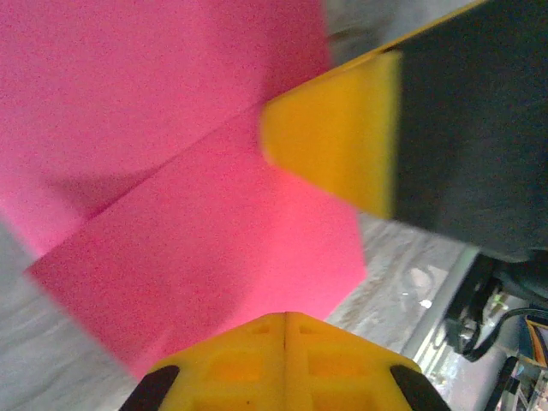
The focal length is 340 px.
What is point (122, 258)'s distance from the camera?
7.8cm

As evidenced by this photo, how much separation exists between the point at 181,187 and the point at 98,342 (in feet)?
0.14

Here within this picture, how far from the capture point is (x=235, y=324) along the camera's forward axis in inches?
4.27

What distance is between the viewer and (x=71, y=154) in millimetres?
65

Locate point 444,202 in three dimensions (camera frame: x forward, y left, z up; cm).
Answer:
(7.1, -3.5, 0.1)

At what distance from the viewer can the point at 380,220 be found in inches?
6.19

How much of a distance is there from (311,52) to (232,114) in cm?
3.4

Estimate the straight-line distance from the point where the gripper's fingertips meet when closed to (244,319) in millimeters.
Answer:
22

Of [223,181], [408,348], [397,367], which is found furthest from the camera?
[408,348]

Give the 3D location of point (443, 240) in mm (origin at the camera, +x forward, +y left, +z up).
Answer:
(226, -111, -23)

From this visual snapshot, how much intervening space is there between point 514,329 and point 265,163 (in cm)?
66.9

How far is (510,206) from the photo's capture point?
69mm

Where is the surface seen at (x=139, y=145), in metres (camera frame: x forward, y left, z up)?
(0.074, 0.031, 0.013)

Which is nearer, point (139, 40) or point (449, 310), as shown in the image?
point (139, 40)

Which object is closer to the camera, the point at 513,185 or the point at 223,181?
the point at 513,185

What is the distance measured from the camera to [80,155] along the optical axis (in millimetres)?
66

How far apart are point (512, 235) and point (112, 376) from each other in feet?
0.33

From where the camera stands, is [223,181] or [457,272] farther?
[457,272]

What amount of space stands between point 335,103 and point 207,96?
0.03m

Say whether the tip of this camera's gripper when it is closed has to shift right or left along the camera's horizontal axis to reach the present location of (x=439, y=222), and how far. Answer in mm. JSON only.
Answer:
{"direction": "right", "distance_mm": 34}

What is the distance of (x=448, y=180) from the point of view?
69 mm

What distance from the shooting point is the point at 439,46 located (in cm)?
6.1

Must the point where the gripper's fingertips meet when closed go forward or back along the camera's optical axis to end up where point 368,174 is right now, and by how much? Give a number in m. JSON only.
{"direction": "back", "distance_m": 0.021}

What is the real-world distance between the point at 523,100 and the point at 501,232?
0.090 ft

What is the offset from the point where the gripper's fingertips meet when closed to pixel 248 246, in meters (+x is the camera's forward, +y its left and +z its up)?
(0.011, 0.010, 0.023)

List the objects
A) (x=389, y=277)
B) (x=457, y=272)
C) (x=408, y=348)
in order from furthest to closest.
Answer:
(x=457, y=272), (x=408, y=348), (x=389, y=277)

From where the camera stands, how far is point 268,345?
0.234ft
